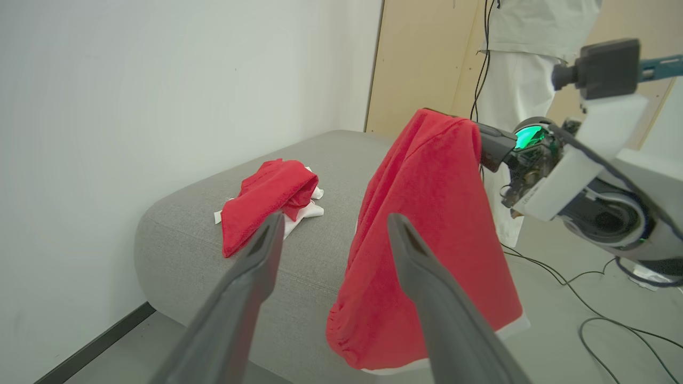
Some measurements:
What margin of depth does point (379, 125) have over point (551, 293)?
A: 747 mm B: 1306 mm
A
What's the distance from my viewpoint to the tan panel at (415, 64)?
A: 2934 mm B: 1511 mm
B
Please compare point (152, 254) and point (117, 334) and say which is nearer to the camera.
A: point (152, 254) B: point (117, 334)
A
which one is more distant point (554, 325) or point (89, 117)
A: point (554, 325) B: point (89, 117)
A
